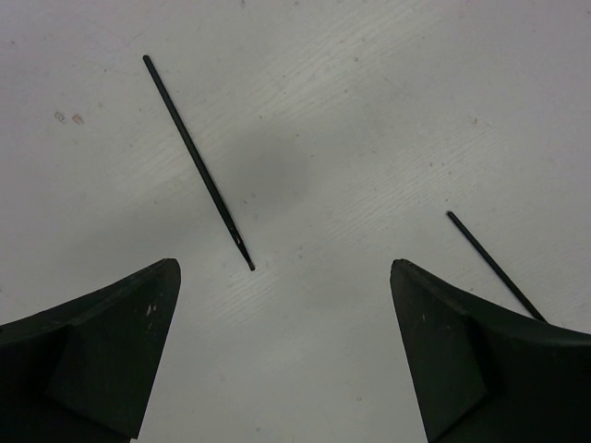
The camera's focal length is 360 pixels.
lateral correction for the thin black brush ... 6.3 centimetres left.
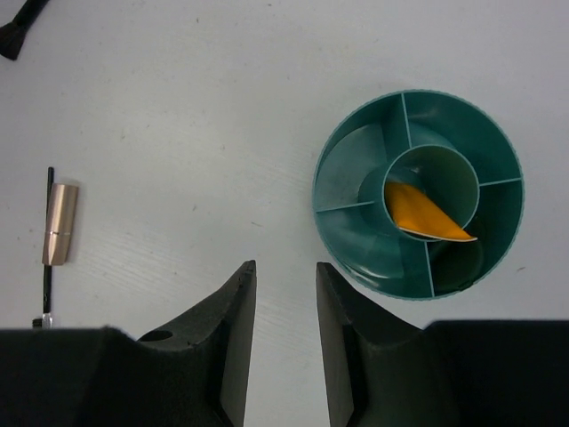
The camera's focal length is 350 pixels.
lateral correction for the teal round divided container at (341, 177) ... 5.2 centimetres right.
